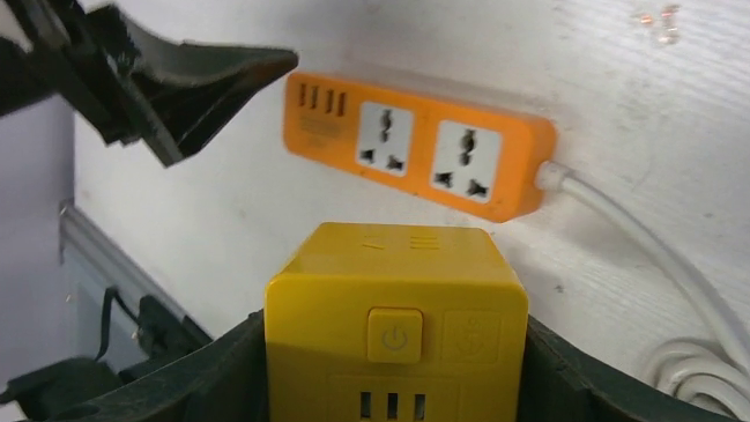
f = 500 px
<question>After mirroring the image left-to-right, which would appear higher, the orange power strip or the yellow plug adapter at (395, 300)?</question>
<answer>the orange power strip</answer>
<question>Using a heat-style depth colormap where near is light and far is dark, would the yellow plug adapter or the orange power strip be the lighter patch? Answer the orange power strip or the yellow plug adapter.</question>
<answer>the yellow plug adapter</answer>
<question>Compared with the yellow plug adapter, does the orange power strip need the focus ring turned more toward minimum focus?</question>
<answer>no</answer>
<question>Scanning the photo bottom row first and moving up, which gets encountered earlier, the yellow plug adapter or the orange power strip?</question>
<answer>the yellow plug adapter</answer>
